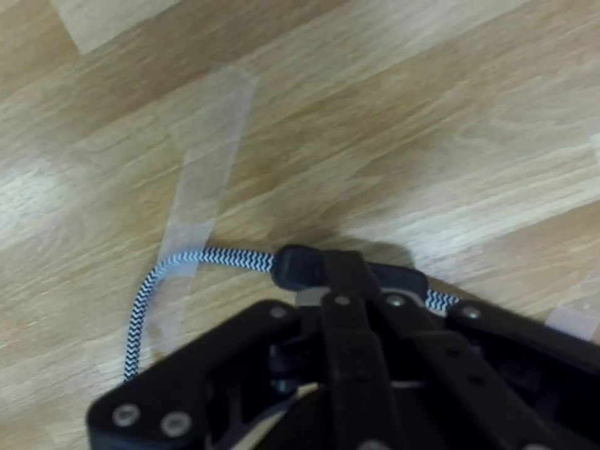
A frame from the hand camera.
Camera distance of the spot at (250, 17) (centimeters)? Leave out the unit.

15.8

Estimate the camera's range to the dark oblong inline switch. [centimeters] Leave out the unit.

17.4

